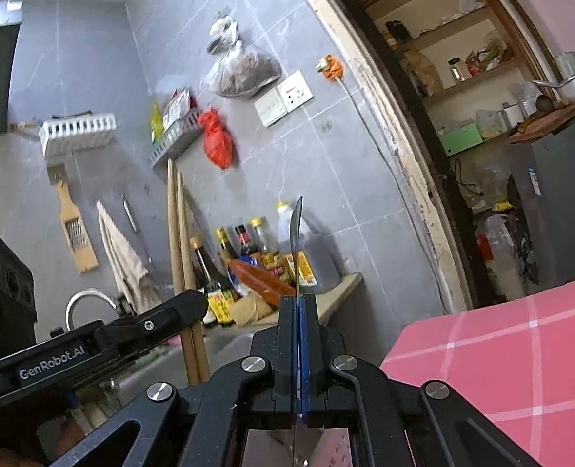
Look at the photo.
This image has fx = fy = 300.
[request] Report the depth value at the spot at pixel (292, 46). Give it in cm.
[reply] 67.7 cm
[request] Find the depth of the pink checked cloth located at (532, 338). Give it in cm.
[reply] 21.3 cm
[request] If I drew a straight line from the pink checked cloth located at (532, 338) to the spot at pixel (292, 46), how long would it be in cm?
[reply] 79.3 cm
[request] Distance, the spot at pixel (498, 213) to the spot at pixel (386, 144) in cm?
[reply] 119.9 cm
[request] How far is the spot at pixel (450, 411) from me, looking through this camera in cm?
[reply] 5.5 cm
